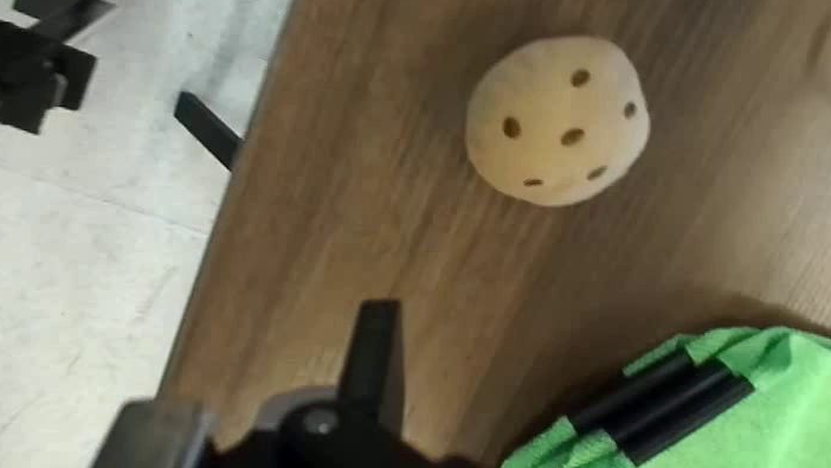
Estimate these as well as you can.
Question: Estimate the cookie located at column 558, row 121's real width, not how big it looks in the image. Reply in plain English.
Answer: Just about 5.8 cm.

